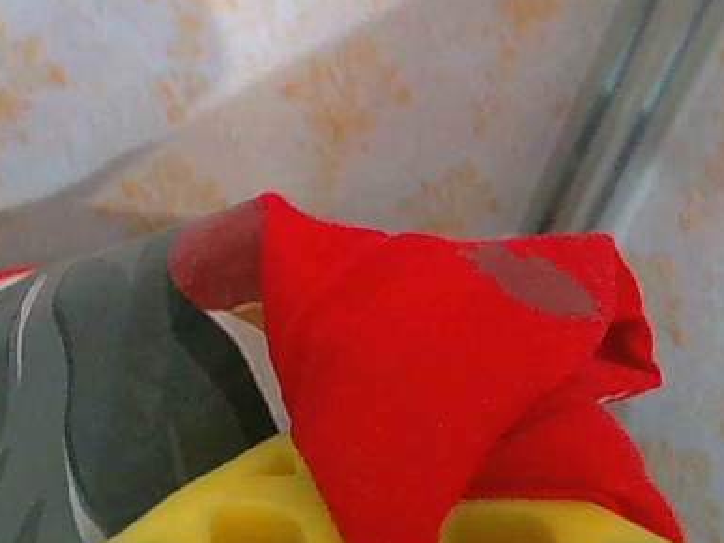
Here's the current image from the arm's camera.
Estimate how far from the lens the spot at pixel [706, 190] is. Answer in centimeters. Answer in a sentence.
The camera sees the spot at pixel [706, 190] at a depth of 32.4 centimetres.
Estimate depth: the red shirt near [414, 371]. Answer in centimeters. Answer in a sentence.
The camera depth at the red shirt near [414, 371] is 7.0 centimetres.
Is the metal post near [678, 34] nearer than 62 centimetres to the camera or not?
yep
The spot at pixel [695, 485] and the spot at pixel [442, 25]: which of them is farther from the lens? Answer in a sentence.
Of the spot at pixel [695, 485] and the spot at pixel [442, 25], the more distant from the viewpoint is the spot at pixel [695, 485].
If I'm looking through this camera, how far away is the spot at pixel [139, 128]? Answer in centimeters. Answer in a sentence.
The camera sees the spot at pixel [139, 128] at a depth of 28.8 centimetres.
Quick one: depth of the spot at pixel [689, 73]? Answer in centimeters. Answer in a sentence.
Seen from the camera, the spot at pixel [689, 73] lies at a depth of 32.0 centimetres.
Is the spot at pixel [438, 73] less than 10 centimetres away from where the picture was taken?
nope
